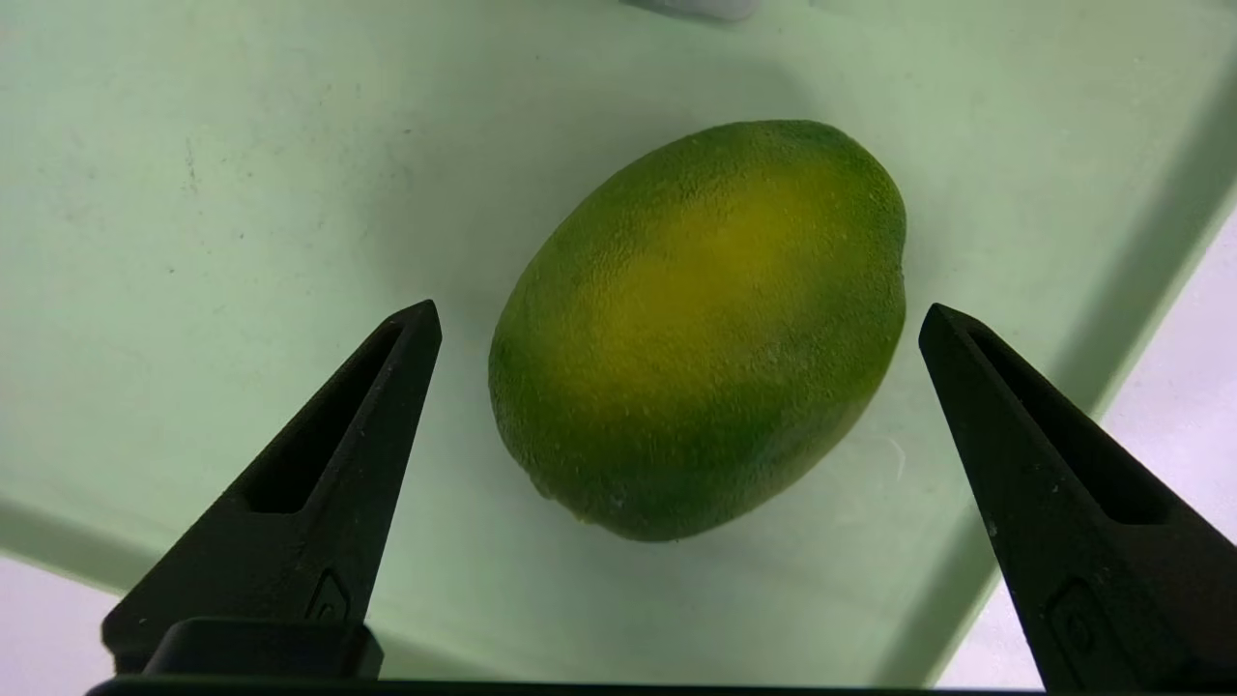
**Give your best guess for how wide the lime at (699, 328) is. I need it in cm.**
8.1cm

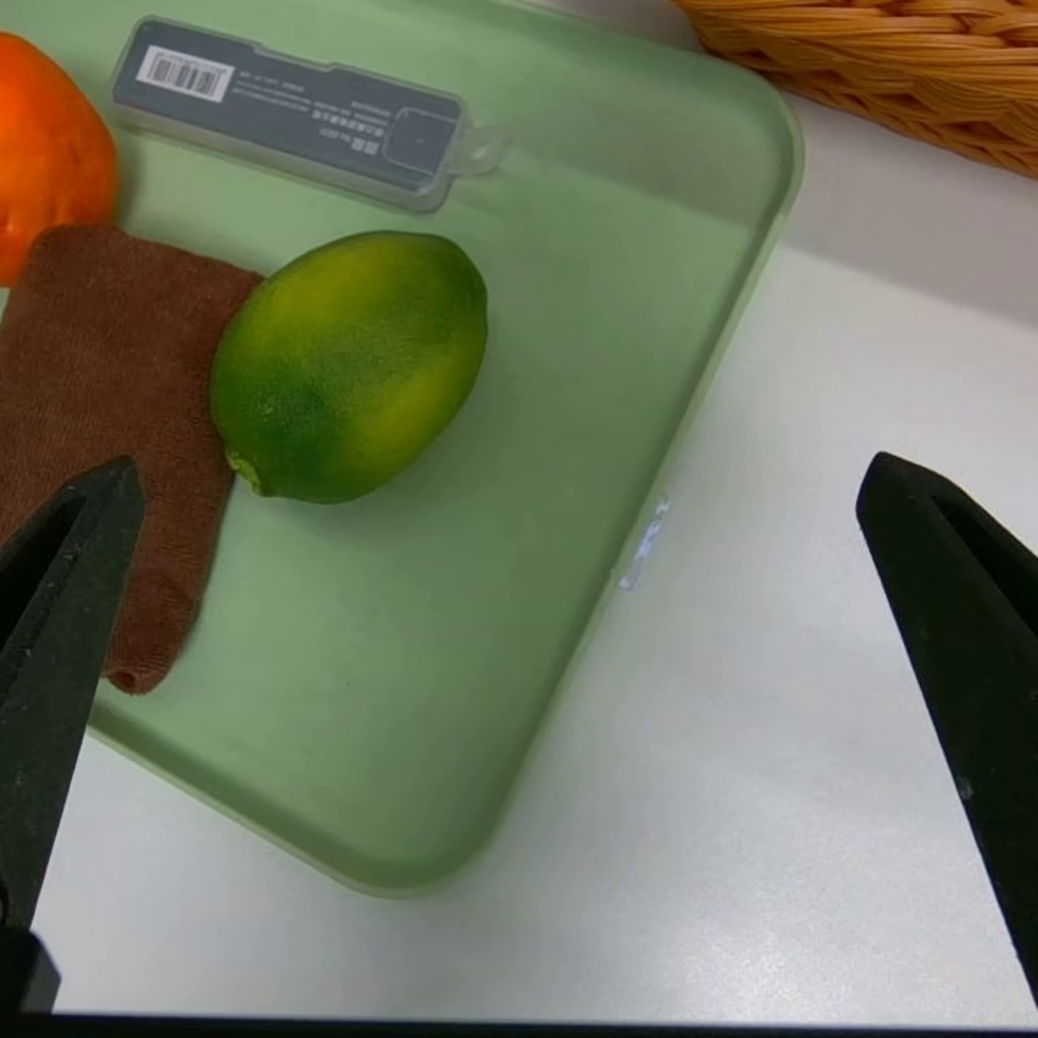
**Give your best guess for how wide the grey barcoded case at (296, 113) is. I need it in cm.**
3.8cm

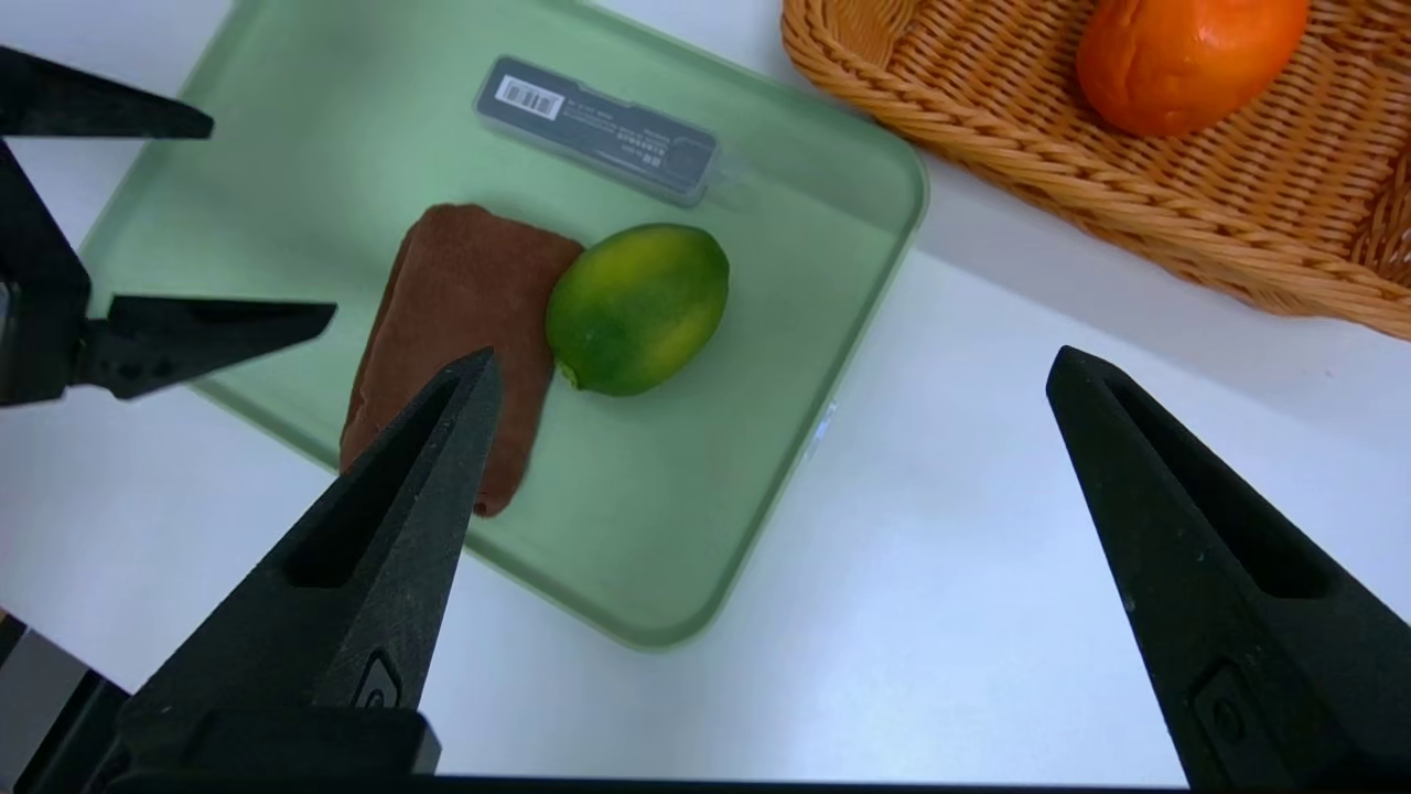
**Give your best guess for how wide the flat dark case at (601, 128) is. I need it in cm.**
3.5cm

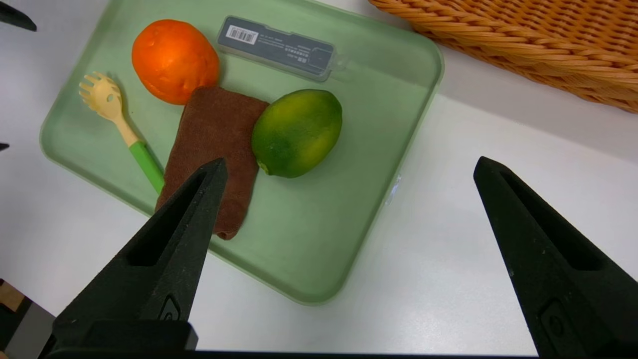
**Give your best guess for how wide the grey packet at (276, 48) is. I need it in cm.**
3.7cm

